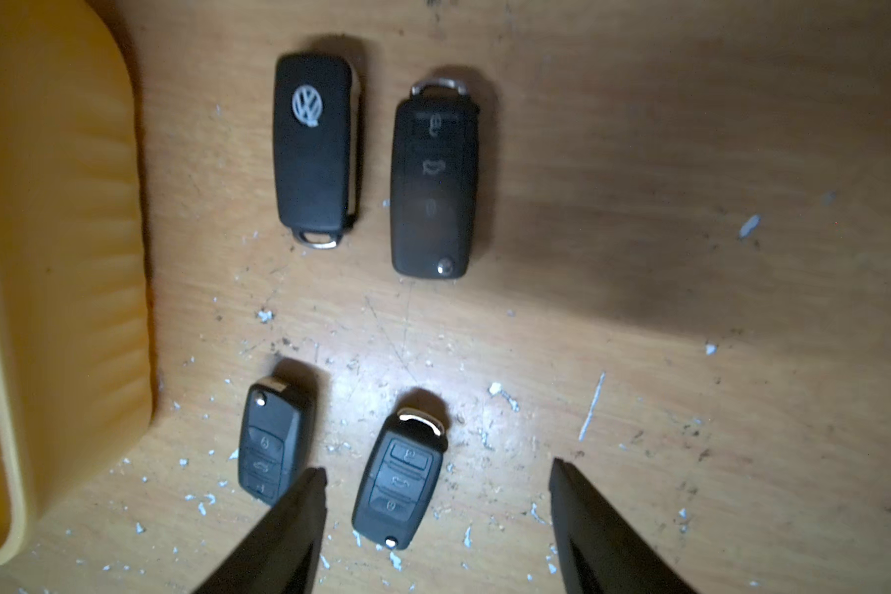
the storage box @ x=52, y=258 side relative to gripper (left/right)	Left.
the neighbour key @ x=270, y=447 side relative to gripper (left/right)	Left.
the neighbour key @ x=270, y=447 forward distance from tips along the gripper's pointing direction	49 mm.
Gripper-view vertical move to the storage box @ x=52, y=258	Up.
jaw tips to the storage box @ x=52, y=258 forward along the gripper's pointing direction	57 mm.
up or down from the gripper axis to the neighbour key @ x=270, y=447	Down.
